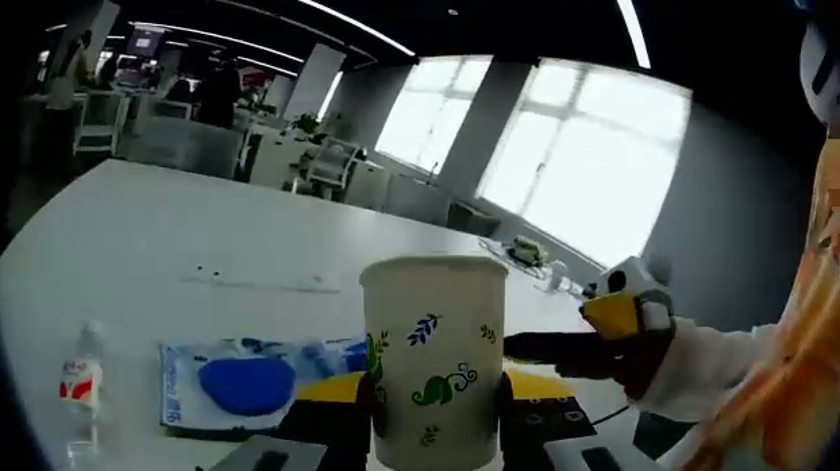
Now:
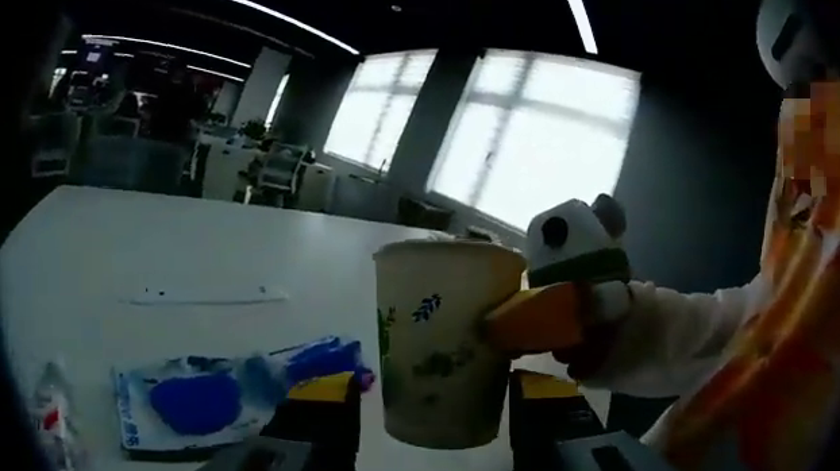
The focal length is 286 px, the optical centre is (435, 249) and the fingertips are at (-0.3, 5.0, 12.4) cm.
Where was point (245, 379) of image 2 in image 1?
[300, 365]
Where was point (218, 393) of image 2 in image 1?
[270, 376]
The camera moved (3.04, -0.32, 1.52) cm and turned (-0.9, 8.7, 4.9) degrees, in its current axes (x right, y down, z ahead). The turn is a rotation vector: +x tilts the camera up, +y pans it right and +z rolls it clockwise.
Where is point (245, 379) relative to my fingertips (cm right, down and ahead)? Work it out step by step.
Same point in image 1: (300, 365)
Lens distortion: too large to triangulate
Depth by eye ≈ 24.7 cm
Right of the camera ≈ -21.7 cm
Down from the camera ≈ 14.9 cm
From the fingertips = (right, down, depth) − fingertips = (-21.7, 14.9, 24.7) − (-0.3, 5.0, 12.4) = (-21.4, 9.9, 12.3) cm
Between the fingers? no
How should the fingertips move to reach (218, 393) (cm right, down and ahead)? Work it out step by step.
Same point in image 1: (270, 376)
Lens distortion: too large to triangulate
Depth by eye ≈ 21.0 cm
Right of the camera ≈ -23.4 cm
Down from the camera ≈ 15.5 cm
From the fingertips = (right, down, depth) − fingertips = (-23.4, 15.5, 21.0) − (-0.3, 5.0, 12.4) = (-23.1, 10.5, 8.6) cm
Between the fingers? no
